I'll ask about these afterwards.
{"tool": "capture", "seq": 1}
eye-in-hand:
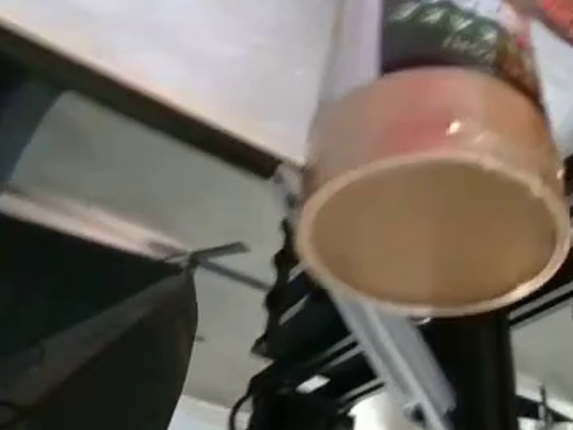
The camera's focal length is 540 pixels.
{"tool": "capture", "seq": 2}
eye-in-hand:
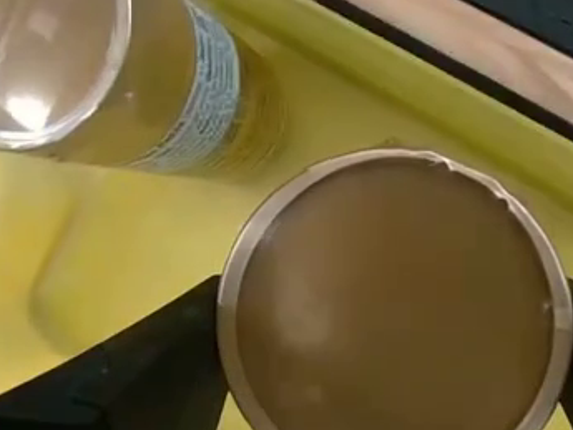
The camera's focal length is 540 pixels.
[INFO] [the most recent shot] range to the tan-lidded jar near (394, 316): 90 millimetres.
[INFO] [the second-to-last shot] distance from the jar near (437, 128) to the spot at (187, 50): 146 millimetres.
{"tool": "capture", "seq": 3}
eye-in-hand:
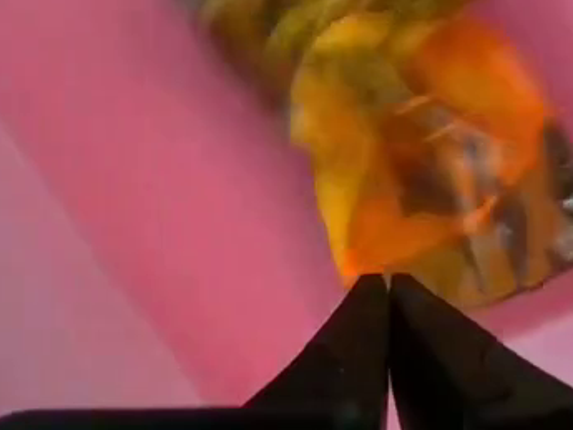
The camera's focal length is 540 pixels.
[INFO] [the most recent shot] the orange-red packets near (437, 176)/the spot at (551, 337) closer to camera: The orange-red packets near (437, 176).
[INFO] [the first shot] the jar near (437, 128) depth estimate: 102 millimetres.
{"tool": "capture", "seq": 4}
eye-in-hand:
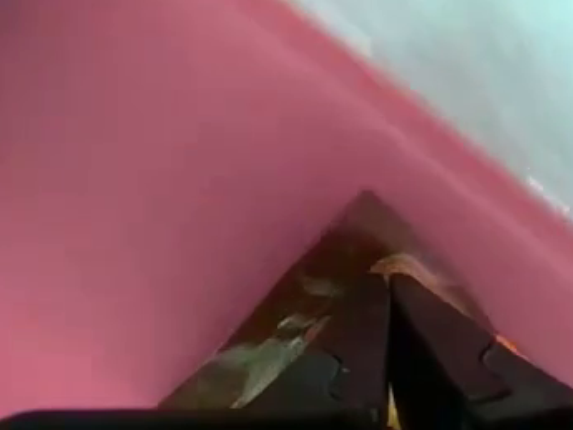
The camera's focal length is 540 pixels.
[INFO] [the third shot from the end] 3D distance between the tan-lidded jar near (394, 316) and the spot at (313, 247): 18 millimetres.
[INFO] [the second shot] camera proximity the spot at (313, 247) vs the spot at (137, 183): The spot at (313, 247).
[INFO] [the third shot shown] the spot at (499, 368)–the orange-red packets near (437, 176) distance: 87 millimetres.
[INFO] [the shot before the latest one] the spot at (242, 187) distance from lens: 172 millimetres.
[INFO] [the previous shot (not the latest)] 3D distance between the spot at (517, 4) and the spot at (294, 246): 97 millimetres.
